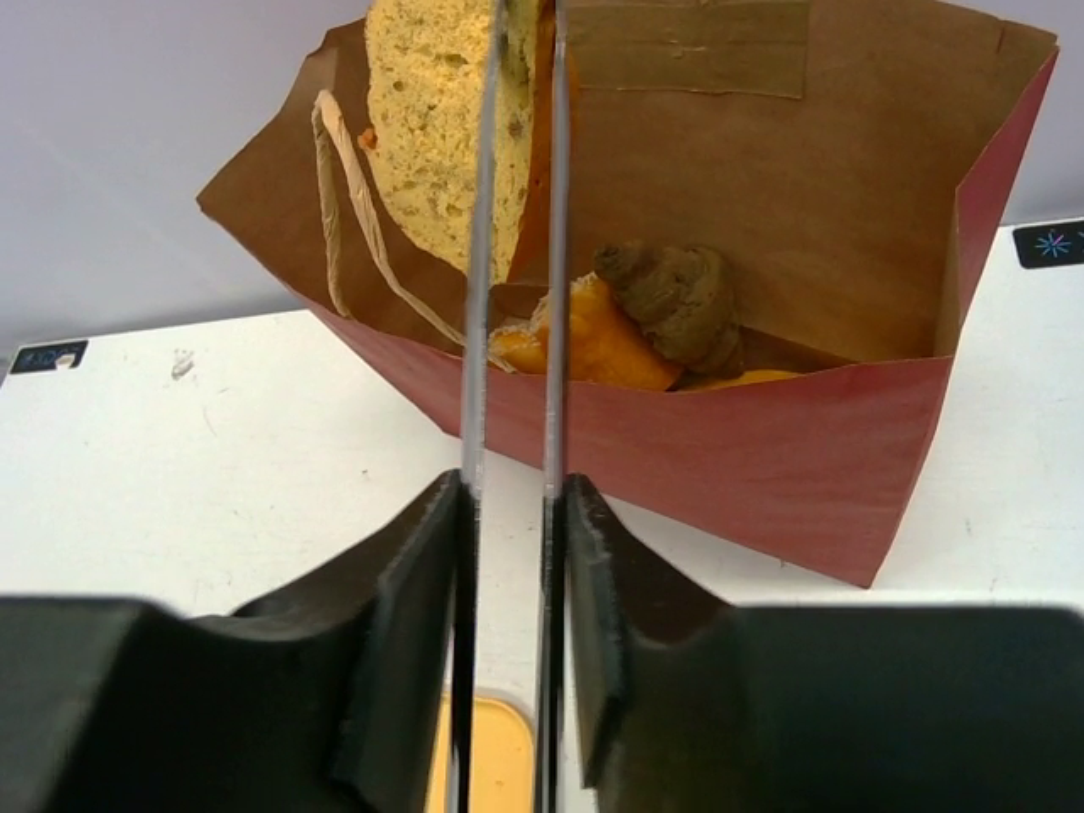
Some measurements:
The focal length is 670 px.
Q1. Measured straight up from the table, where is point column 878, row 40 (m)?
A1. Its height is 0.246 meters.

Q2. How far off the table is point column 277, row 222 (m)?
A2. Its height is 0.237 meters.

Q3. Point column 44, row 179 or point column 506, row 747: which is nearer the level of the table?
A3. Point column 506, row 747 is lower.

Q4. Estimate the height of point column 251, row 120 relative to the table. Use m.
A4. It's 0.196 meters up.

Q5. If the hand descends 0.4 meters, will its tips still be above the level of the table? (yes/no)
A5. No.

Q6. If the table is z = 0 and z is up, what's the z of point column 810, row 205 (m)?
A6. It's 0.160 meters up.

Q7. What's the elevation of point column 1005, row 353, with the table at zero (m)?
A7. Its height is 0.000 meters.

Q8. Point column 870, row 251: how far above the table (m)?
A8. It's 0.141 meters up.

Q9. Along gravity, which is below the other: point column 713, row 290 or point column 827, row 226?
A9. It's point column 713, row 290.

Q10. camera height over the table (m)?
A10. The camera is at 0.434 meters.

